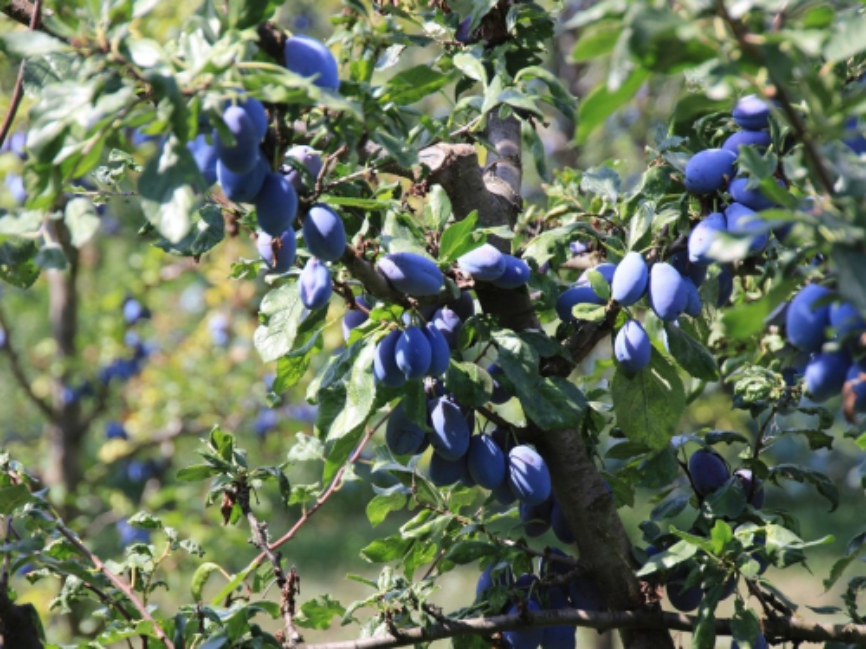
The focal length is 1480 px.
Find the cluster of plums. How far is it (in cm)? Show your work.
Position in the image: (736, 187)
Opposite edges: (709, 263), (749, 96)
Apparent span = √((749 − 709)² + (263 − 96)²) = 172 px
Actual span ≈ 13.1 cm
Distance from the camera = focal length × actual span ÷ apparent span = 1480 × 13.1 ÷ 172 = 112.7 cm
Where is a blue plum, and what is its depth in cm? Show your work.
Position in the image: (241, 141)
Opposite edges: (236, 106), (239, 172)
Apparent span = √((239 − 236)² + (172 − 106)²) = 66 px
Actual span ≈ 4.0 cm
Distance from the camera = focal length × actual span ÷ apparent span = 1480 × 4.0 ÷ 66 = 89.7 cm
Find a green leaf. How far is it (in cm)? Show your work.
Position in the image: (170, 189)
Opposite edges: (170, 241), (172, 137)
Apparent span = √((172 − 170)² + (241 − 137)²) = 104 px
Actual span ≈ 6.2 cm
Distance from the camera = focal length × actual span ÷ apparent span = 1480 × 6.2 ÷ 104 = 88.2 cm
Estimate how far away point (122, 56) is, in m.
0.89
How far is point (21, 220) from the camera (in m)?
0.91
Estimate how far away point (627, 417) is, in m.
1.26
